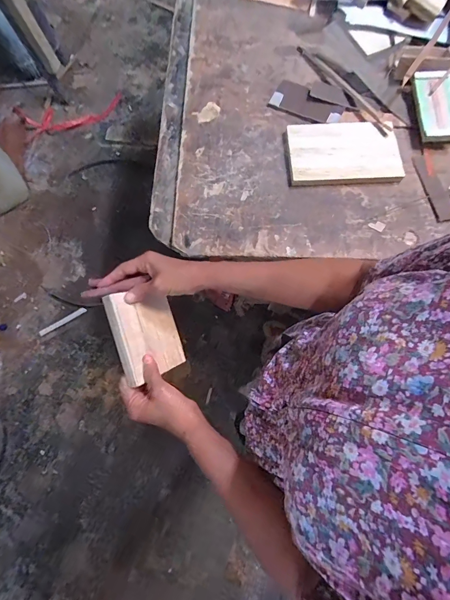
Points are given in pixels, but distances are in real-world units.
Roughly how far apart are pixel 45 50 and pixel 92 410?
1.59m

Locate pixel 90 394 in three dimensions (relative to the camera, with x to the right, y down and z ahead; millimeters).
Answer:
(-546, 386, 1305)

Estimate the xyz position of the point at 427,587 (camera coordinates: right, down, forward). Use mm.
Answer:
(104, 148, 158)

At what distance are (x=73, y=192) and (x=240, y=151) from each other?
3.854 ft

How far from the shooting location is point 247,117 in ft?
2.34

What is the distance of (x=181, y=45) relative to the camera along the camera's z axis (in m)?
0.80

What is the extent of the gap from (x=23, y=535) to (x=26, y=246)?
1176 millimetres

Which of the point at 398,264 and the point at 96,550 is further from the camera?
the point at 96,550

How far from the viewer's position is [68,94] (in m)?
1.72

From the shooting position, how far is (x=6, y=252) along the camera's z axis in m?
1.51

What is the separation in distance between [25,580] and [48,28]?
7.656 ft

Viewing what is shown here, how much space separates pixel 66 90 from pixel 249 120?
152.1cm

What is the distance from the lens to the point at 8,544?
3.827 feet

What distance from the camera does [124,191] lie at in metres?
1.58

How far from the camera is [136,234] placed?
1.59 meters

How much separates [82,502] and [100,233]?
44.03 inches

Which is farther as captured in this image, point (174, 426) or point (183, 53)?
point (183, 53)

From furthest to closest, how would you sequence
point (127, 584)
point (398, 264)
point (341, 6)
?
point (127, 584), point (341, 6), point (398, 264)

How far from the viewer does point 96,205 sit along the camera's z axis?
154.2 cm

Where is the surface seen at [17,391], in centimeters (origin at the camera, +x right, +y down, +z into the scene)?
(-83.8, 37.0, 130.6)

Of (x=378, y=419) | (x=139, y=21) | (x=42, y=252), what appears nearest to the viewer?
(x=378, y=419)

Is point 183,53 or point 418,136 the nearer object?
point 418,136

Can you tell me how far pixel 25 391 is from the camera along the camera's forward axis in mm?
1304
